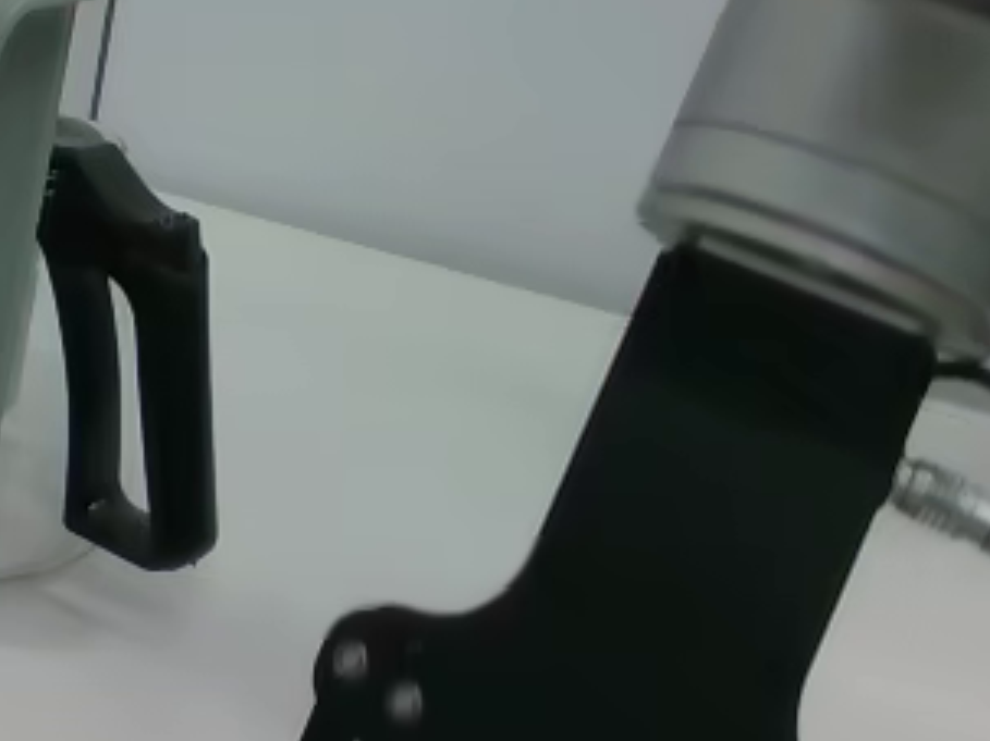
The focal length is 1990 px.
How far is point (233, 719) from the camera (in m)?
0.47
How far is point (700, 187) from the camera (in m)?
0.30
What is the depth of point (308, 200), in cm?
92.1
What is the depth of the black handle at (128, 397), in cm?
50.8
